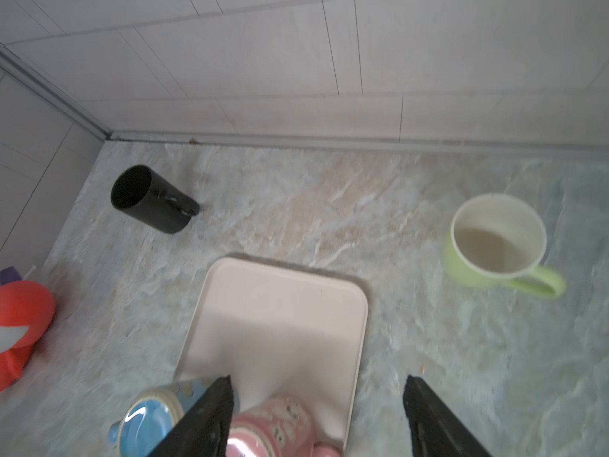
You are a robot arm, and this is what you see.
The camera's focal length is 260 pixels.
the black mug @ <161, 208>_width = 0.08 meters
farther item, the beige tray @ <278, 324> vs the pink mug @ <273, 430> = The beige tray
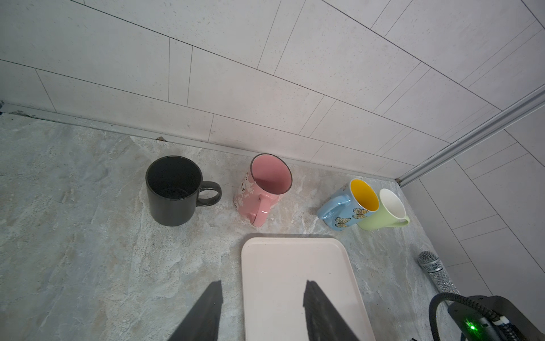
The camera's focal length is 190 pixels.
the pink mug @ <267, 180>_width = 0.08 meters
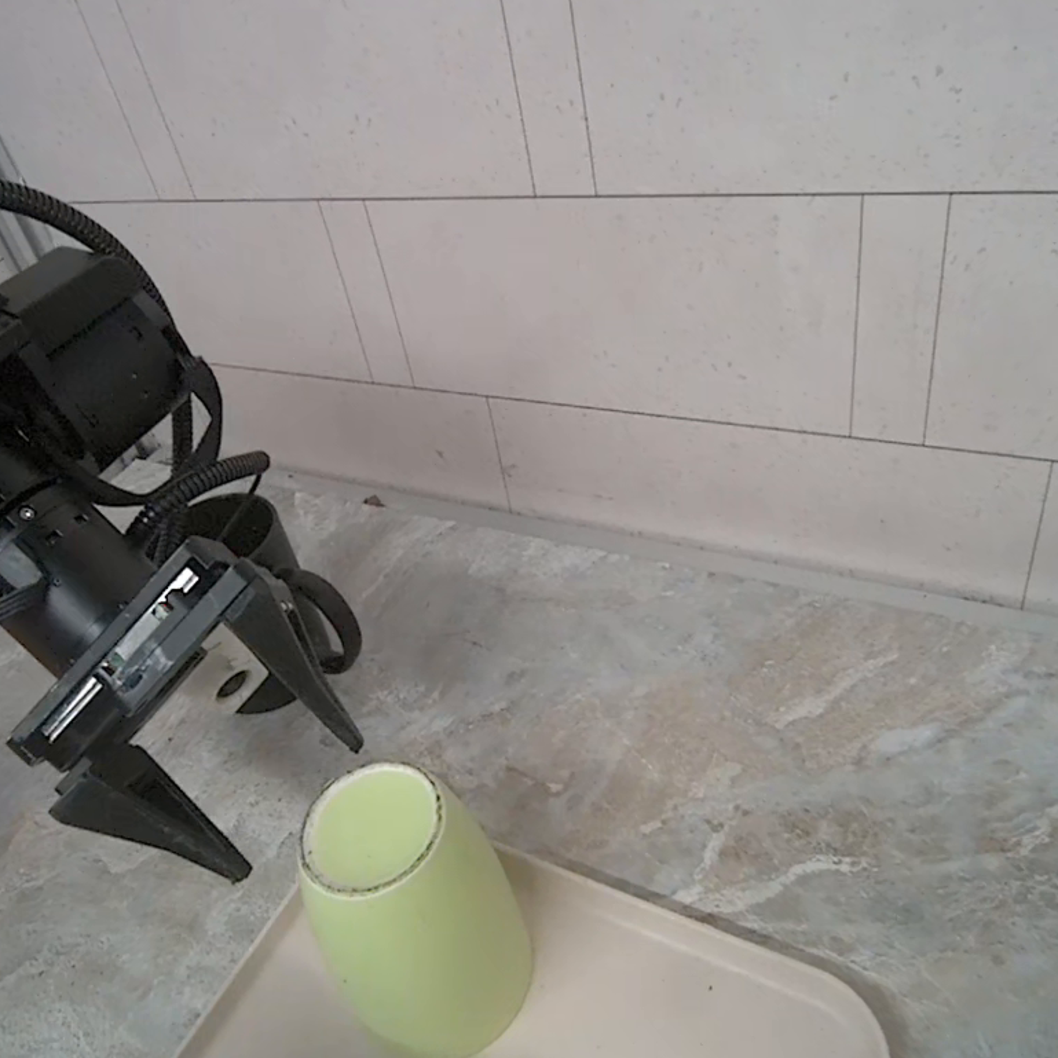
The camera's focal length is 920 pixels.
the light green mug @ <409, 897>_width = 0.08 meters
